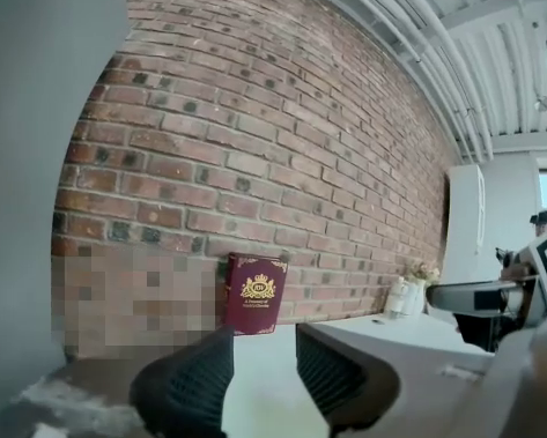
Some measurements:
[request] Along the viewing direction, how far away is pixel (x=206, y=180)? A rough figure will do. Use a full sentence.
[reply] Pixel (x=206, y=180) lies at roughly 42 centimetres from the camera.
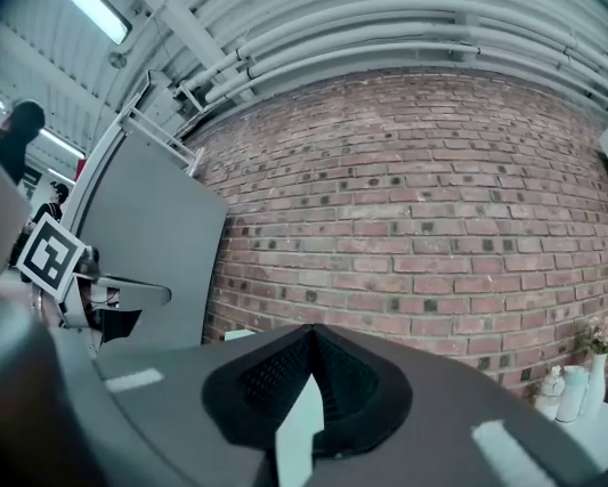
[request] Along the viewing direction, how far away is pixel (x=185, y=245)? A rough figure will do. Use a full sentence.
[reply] Pixel (x=185, y=245) lies at roughly 56 centimetres from the camera.
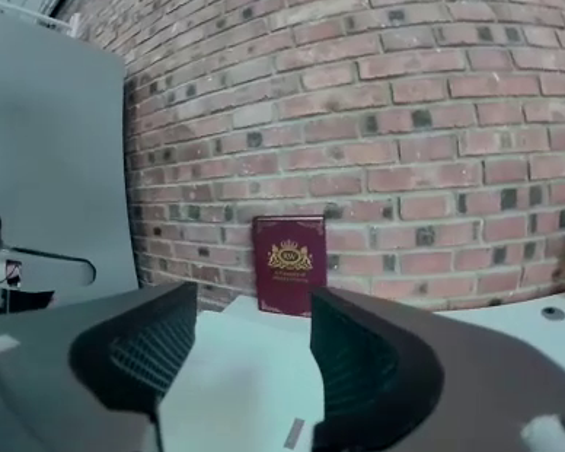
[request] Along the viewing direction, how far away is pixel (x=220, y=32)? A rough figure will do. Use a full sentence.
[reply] Pixel (x=220, y=32) lies at roughly 43 centimetres from the camera.
